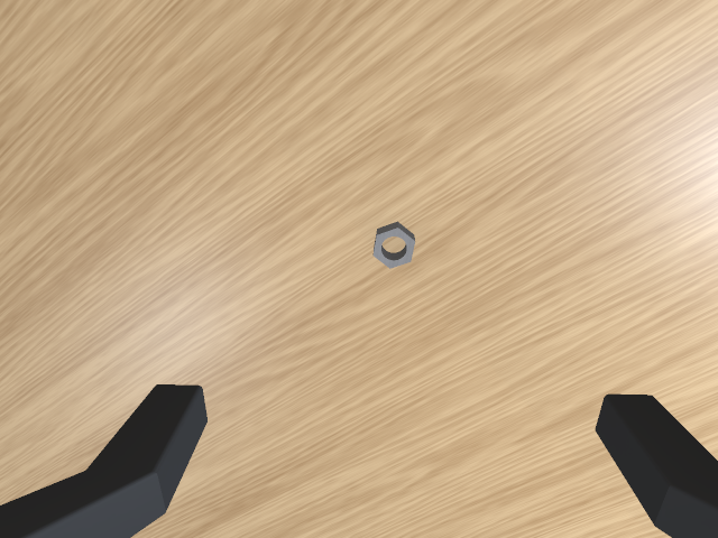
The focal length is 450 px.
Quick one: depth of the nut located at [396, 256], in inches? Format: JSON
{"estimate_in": 7.6}
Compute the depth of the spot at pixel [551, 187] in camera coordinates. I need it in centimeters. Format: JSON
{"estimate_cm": 18.2}
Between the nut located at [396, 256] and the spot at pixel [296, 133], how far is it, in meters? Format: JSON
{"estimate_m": 0.064}
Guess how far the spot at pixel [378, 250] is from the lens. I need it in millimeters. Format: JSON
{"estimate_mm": 188}
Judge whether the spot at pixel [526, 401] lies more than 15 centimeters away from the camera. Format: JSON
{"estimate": true}
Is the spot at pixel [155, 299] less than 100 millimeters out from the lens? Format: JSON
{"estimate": false}
